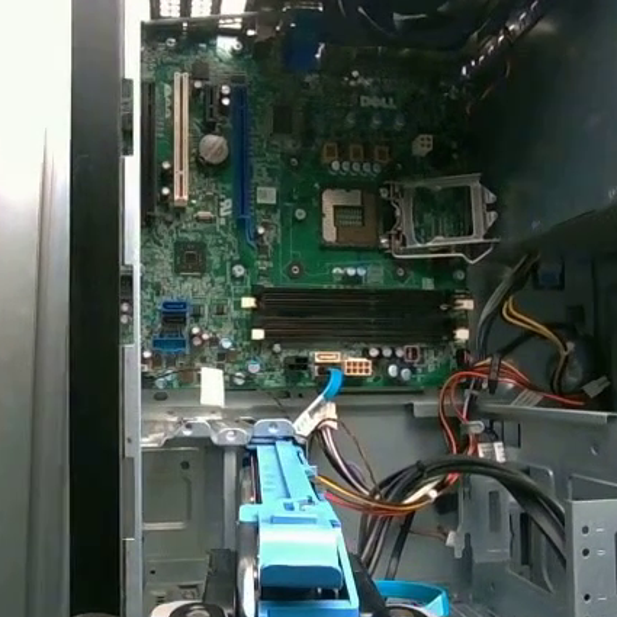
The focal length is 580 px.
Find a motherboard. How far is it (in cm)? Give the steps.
Location: (283, 177)
Edge pixels: (306, 386), (308, 72)
Size in the image = sqrt((308 - 306)**2 + (386 - 72)**2) = 314 px
Real size ~ 21.8 cm
Distance from the camera = focal length * real size / size in the image = 580 * 21.8 / 314 = 40.3 cm
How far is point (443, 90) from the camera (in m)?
0.409
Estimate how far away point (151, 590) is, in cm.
37.9
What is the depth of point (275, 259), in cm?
39.0
